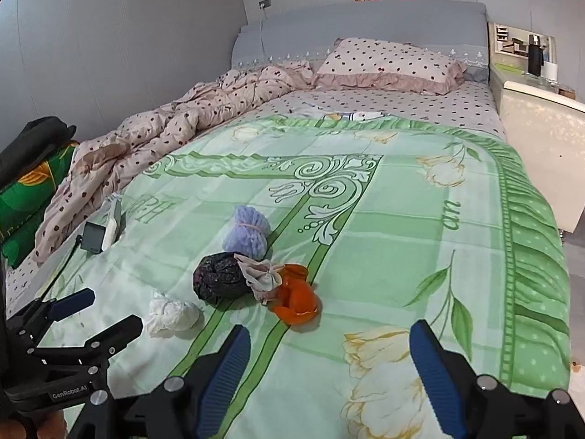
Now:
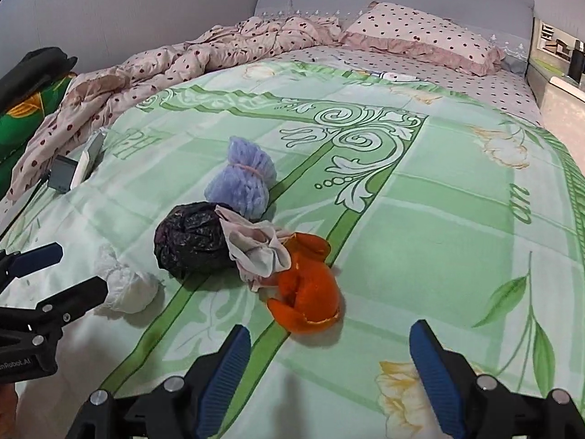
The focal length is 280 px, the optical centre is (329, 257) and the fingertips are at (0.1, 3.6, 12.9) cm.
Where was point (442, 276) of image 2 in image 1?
[384, 278]
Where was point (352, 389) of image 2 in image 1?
[328, 352]
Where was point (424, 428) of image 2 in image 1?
[373, 368]
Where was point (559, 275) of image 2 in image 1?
[479, 262]
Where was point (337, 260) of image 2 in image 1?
[315, 278]
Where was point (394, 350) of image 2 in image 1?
[353, 326]
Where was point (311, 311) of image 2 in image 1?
[298, 308]
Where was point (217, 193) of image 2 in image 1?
[232, 245]
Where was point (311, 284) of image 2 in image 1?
[297, 291]
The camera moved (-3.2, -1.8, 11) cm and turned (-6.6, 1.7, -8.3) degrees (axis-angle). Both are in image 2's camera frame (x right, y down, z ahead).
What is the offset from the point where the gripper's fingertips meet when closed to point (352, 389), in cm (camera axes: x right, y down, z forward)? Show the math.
Same point in image 1: (328, 352)
Lens distortion: too large to triangulate
Depth ≈ 14.5 cm
Right of the camera ≈ 1.3 cm
Down from the camera ≈ 7.4 cm
Offset = (right, down, depth) - fingertips = (1.3, 7.4, 14.5) - (0.1, 3.6, 12.9) = (1.2, 3.8, 1.6) cm
Between the fingers? no
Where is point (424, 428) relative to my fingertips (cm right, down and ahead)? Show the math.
Same point in image 1: (373, 368)
Lens distortion: too large to triangulate
Depth ≈ 12.2 cm
Right of the camera ≈ 5.1 cm
Down from the camera ≈ 9.1 cm
Offset = (right, down, depth) - fingertips = (5.1, 9.1, 12.2) - (0.1, 3.6, 12.9) = (5.0, 5.5, -0.7) cm
Between the fingers? no
